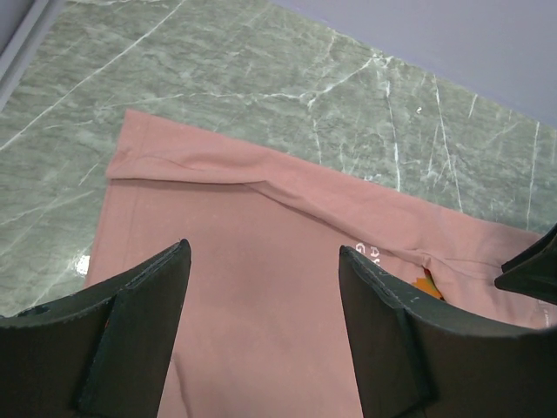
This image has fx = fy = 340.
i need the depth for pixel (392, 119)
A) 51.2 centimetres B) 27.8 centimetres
A
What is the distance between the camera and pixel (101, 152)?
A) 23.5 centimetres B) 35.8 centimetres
B
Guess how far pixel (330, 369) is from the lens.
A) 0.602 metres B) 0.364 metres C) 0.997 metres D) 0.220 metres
B
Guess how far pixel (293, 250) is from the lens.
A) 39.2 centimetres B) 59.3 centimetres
A
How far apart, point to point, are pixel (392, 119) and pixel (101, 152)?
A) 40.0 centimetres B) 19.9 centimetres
A
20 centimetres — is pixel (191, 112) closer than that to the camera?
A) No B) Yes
A
